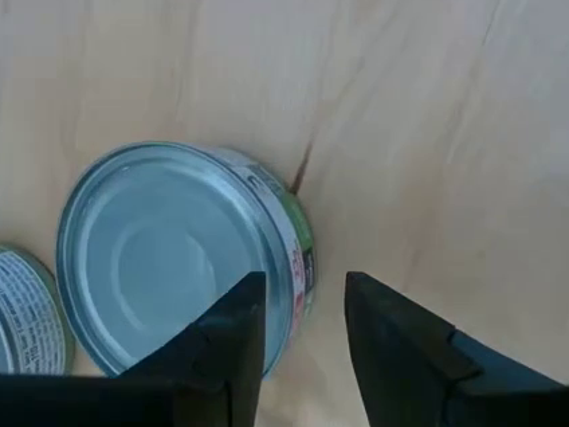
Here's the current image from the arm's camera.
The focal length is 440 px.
I want the one farther from the camera, point <498, 206> or point <299, 400>.
(A) point <498, 206>
(B) point <299, 400>
Answer: (B)
How far apart, point to point, are point <443, 90> and point <428, 420>?
(A) 9.6 centimeters
(B) 20.5 centimeters
Answer: (A)
Could you estimate how much farther point <36, 47> is from the camera than point <255, 70>?
(A) 2.8 centimeters
(B) 5.1 centimeters
(C) 17.6 centimeters
(D) 9.5 centimeters
Answer: (A)
